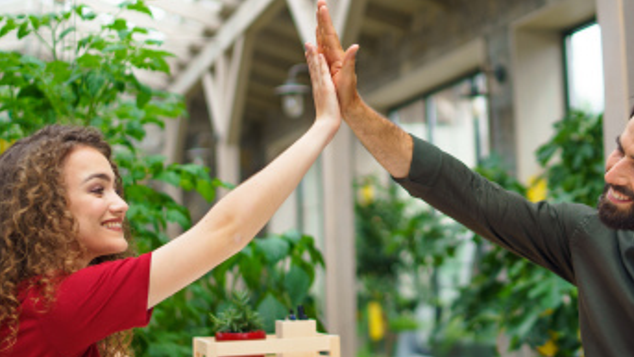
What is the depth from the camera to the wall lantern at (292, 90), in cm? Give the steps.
Edge pixels: (301, 63), (289, 118)
True size parallel to the image plane ≈ 40.3 cm
Size in pixels = √((301 − 289)² + (118 − 63)²) = 56 px
Focal length ≈ 940 px
Depth = focal length × true size / size in pixels = 940 × 40.3 / 56 = 676.5 cm
